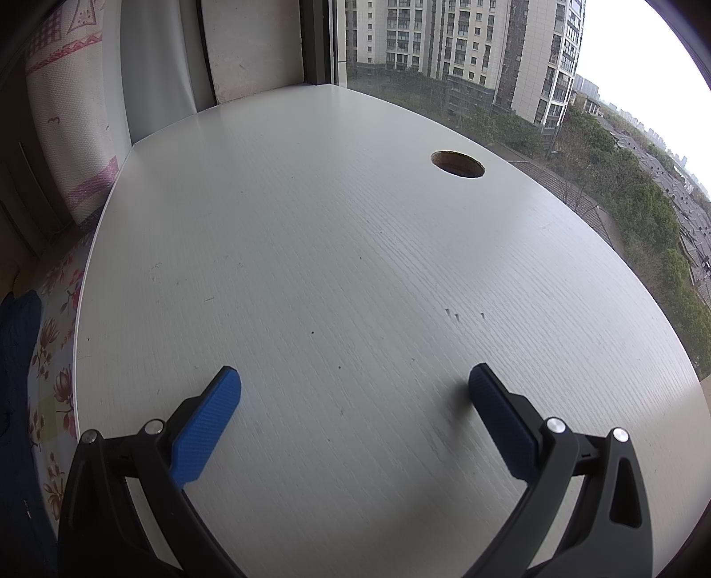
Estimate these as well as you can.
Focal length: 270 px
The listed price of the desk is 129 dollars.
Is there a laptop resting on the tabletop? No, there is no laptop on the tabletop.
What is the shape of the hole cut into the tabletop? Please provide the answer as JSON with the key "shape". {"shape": "round"}
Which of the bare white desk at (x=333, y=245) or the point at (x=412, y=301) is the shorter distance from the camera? The point at (x=412, y=301).
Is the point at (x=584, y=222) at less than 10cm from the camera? No.
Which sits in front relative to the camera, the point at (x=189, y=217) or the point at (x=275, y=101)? The point at (x=189, y=217).
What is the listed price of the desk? 129 dollars
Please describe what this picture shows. The picture shows a bare white tabletop beside a window overlooking tall buildings and greenery, with two blue-padded gripper fingers in the foreground.
